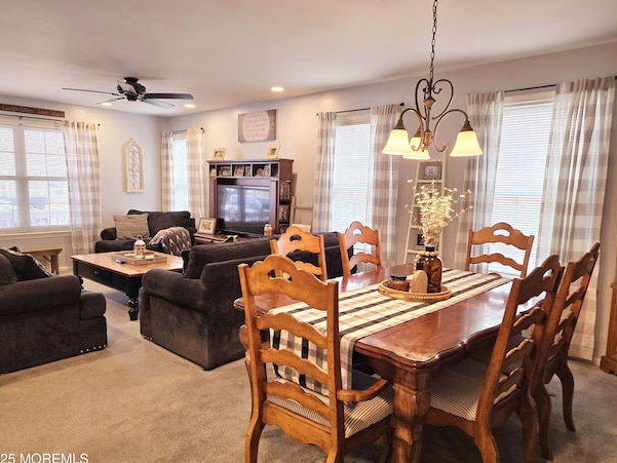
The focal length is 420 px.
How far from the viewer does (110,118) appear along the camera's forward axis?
667 centimetres

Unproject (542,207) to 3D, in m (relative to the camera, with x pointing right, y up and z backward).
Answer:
(2.00, 0.20, -3.59)

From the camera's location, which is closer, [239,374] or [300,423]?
[300,423]

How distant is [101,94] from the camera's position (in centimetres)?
553

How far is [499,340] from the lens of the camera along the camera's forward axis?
149 cm

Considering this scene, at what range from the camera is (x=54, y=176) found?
6.21 m

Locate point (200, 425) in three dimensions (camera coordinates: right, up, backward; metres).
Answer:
(-0.62, -1.11, -2.36)

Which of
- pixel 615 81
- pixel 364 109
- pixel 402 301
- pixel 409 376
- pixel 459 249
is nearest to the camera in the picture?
pixel 409 376

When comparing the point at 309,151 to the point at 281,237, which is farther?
the point at 309,151

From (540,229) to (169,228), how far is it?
15.0ft

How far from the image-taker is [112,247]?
5782mm

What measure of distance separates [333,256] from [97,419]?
2330 millimetres

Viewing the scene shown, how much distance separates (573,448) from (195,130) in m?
6.14

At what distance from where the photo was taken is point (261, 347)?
1661 mm

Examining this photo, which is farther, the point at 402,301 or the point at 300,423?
the point at 402,301

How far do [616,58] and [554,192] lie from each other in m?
1.08

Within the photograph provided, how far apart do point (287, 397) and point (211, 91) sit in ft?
14.7

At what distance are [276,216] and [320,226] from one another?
0.64 meters

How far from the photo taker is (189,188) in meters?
6.82

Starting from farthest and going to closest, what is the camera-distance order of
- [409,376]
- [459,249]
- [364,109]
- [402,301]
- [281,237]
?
[364,109] → [459,249] → [281,237] → [402,301] → [409,376]

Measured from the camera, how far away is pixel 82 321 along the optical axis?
126 inches

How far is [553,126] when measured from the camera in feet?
11.4

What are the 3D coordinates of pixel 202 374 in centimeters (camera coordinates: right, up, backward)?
(-77, -104, -299)
